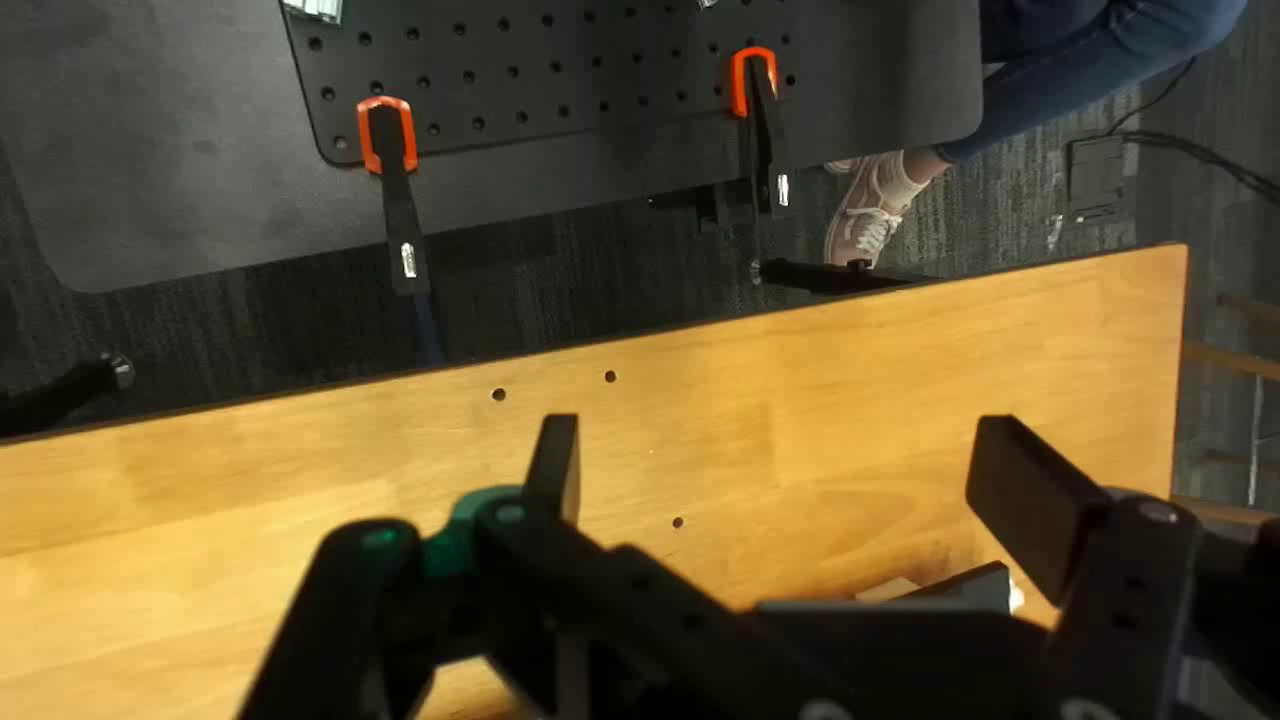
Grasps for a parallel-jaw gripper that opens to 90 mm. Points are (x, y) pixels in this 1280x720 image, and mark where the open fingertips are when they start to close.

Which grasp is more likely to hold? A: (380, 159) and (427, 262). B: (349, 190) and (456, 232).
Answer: B

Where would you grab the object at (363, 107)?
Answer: [[364, 202], [427, 193]]

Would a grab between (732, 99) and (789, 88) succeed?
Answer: Yes

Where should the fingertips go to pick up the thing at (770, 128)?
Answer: [[744, 140], [789, 134]]

